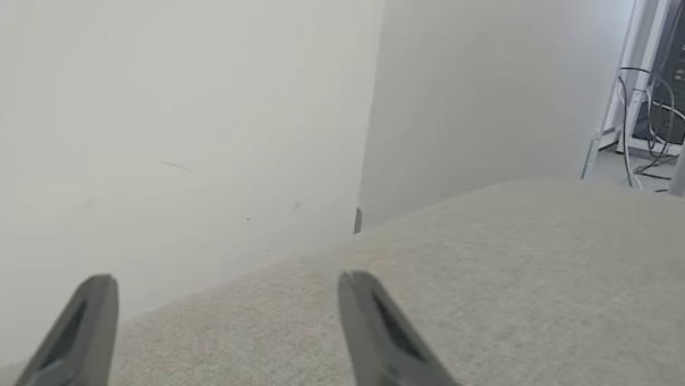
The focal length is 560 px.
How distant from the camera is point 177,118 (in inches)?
16.29

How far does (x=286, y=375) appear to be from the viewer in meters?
0.217

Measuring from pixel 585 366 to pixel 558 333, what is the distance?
27mm

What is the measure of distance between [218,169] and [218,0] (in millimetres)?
135

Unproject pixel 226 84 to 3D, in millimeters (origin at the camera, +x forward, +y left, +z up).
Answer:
(447, 94, 89)

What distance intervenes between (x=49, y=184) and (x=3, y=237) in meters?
0.045

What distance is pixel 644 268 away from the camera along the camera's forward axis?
1.160ft

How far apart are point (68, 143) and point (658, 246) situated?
38.6cm

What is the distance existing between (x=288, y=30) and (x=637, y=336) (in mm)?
348

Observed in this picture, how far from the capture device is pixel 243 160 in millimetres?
486

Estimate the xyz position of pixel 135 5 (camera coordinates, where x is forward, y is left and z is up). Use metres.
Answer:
(0.359, 0.138, 0.128)

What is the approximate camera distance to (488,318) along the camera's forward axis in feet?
0.902

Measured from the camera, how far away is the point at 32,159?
1.070ft

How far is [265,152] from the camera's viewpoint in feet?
1.659

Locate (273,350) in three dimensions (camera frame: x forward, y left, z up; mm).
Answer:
(234, 29, -66)

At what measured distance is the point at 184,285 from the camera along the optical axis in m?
0.463

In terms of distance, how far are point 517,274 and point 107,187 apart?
0.270 m

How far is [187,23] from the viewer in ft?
1.307
